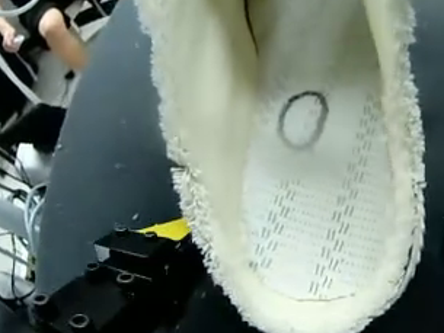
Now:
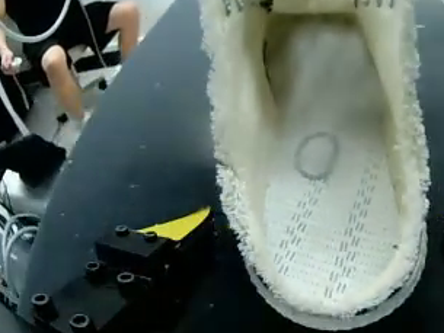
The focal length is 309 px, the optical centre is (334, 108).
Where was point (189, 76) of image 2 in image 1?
hidden
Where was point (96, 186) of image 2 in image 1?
[87, 173]
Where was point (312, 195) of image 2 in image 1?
[296, 171]
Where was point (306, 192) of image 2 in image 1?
[290, 167]
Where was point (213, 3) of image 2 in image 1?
out of view
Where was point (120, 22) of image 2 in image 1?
out of view
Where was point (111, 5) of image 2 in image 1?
out of view
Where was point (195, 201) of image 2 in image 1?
hidden
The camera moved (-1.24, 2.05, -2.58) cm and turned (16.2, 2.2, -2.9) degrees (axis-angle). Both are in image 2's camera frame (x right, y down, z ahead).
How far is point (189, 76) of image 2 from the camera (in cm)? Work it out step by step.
Match in image 1: hidden, so can't triangulate
Depth: about 23.5 cm
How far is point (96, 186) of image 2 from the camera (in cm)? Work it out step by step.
Match in image 1: (87, 173)
Lens distortion: too large to triangulate
Depth: about 14.8 cm
